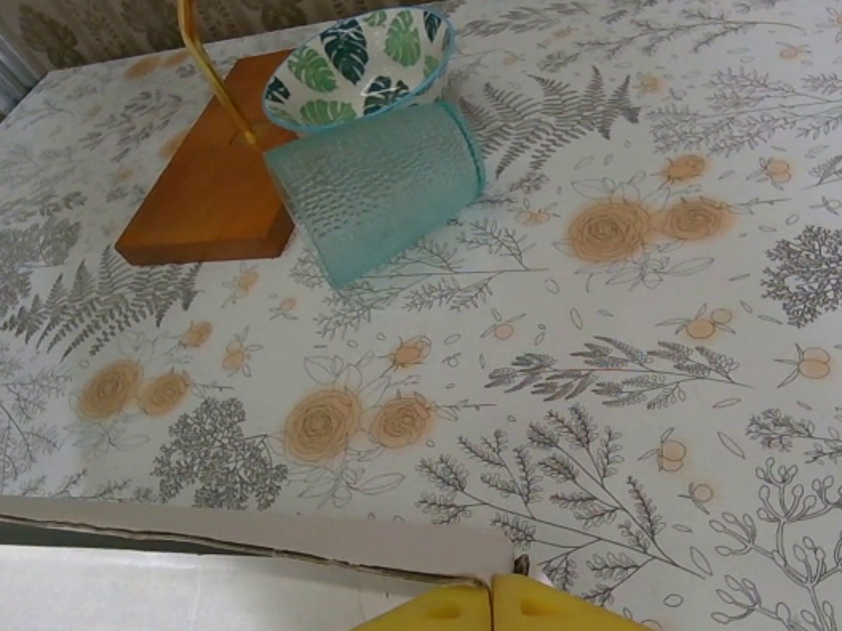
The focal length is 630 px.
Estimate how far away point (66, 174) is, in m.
0.519
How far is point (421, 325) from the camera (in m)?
0.317
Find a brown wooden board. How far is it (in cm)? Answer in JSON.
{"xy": [214, 208], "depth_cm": 39.6}
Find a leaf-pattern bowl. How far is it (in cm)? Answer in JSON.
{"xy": [377, 63], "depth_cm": 41.8}
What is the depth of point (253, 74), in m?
0.483
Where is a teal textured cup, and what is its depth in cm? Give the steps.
Pixel: (371, 184)
Endpoints: (297, 223), (468, 133)
Span in the image = sqrt((468 - 297)**2 + (223 - 133)**2) = 193 px
True span ~ 9.8 cm
Depth = focal length * true span / span in the image = 630 * 9.8 / 193 = 32.0 cm
